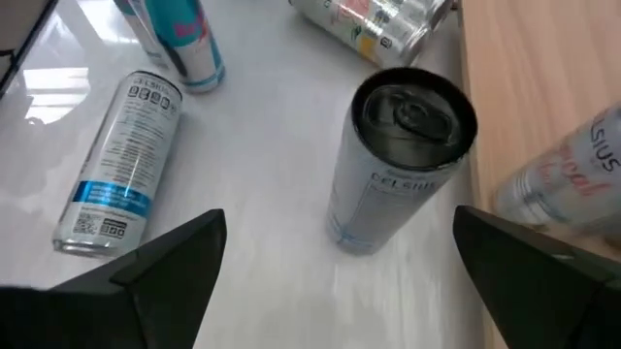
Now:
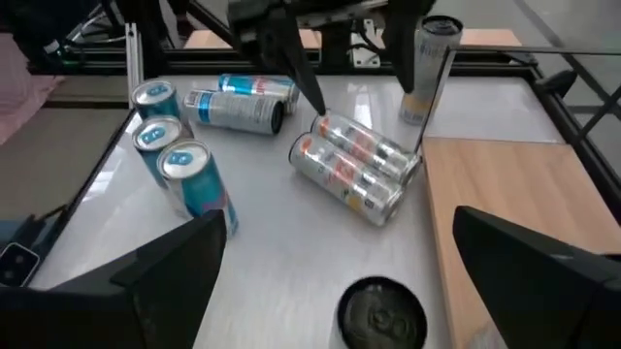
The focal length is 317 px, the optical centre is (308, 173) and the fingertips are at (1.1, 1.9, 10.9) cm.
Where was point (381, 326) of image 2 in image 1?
[412, 121]
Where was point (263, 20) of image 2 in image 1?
out of view
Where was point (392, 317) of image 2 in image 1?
[427, 112]
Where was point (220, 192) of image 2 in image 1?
[197, 12]
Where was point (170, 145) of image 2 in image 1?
out of view
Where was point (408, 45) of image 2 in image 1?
out of view
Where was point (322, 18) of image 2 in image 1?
out of view
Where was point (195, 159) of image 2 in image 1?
out of view
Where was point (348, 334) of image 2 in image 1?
[365, 128]
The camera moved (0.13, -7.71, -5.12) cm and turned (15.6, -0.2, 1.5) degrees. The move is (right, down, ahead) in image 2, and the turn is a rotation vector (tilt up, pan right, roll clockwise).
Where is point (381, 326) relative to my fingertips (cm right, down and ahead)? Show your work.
Same point in image 1: (412, 121)
Lens distortion: small
Corrected for the turn = (412, 121) rotated by (-15.6, 0.2, -1.5) degrees = (412, 205)
Shift in y = 205 - 326 = -121 px
Pixels from centre = 205 - 173 = 32 px
Depth = (focal length × move down - pixels from centre × move ahead) / shift = (317 × (-7.71) - 32 × (-5.12)) / (-121) = (-2444.07 - (-163.84)) / (-121) = -2280.23 / (-121) = 18.8 cm
Right of the camera = (x - centre x) × depth / focal length = (381 - 308) × 18.8 / 317 = 4.3 cm
Down from the camera = (y - centre y) × depth / focal length = (326 - 173) × 18.8 / 317 = 9.1 cm
Offset = (right, down, depth) - fingertips = (4.3, 9.1, 18.8) - (1.1, 1.9, 10.9) = (3.2, 7.2, 7.9) cm
Between the fingers? no
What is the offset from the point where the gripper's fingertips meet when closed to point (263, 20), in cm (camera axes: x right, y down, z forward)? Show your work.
Same point in image 1: out of view, so can't triangulate
Estimated depth ≈ 23.2 cm
Right of the camera = (x - centre x) × depth / focal length = (263 - 308) × 23.2 / 317 = -3.3 cm
Down from the camera = (y - centre y) × depth / focal length = (20 - 173) × 23.2 / 317 = -11.2 cm
Offset = (right, down, depth) - fingertips = (-3.3, -11.2, 23.2) - (1.1, 1.9, 10.9) = (-4.4, -13.1, 12.3) cm
Between the fingers? no
